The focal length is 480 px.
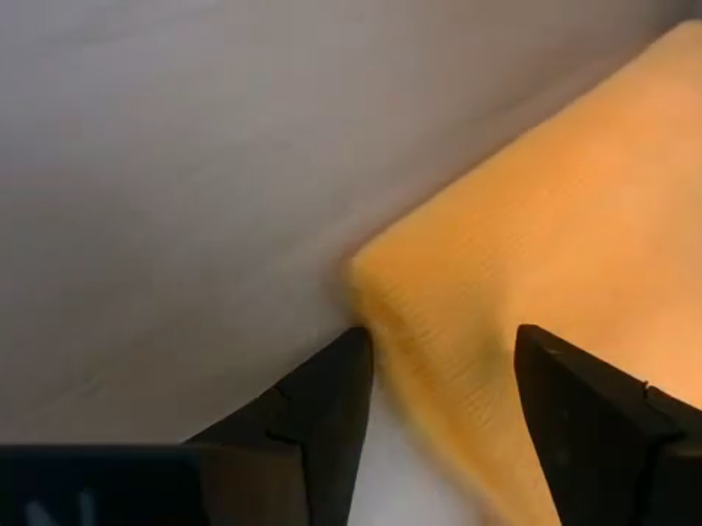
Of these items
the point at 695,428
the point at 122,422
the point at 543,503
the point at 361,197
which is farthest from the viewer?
the point at 543,503

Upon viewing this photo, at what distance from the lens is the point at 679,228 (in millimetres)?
157

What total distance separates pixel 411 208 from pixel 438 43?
1.56 inches

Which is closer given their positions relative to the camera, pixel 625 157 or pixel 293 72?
pixel 293 72

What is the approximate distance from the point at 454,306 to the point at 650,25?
0.130 metres

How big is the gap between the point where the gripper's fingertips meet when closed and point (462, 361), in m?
0.008

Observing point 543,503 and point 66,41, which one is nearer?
point 66,41

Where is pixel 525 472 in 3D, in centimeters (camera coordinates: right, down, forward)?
(4.5, 5.4, 11.8)

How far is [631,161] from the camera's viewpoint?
0.144m

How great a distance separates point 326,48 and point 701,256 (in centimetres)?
15.6

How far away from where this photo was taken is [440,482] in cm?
11.6

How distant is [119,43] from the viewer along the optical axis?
77 millimetres

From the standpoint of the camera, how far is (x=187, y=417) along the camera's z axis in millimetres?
86

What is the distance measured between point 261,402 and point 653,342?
136mm

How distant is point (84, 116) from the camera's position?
0.076 metres

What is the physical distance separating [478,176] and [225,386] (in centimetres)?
7.6

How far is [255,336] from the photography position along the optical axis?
0.091 metres

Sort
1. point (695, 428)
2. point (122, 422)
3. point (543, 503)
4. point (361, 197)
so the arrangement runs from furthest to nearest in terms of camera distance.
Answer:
point (543, 503)
point (361, 197)
point (122, 422)
point (695, 428)

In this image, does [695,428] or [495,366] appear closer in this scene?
[695,428]

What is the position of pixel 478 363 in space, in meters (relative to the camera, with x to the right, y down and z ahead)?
(0.031, 0.024, 0.113)

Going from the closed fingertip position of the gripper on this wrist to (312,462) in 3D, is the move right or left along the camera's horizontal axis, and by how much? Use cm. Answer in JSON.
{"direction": "left", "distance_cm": 2.5}

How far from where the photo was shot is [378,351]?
0.105 m

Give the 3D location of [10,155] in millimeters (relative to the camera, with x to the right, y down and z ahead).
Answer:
(-48, -15, 72)

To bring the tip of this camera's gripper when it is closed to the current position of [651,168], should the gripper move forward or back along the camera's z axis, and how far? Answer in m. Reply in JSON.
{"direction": "forward", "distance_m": 0.041}

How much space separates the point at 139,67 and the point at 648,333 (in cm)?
15.7

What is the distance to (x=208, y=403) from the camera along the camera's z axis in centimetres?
8.8

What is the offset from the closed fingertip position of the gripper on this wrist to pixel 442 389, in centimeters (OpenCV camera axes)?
(0.2, 0.9, 0.0)
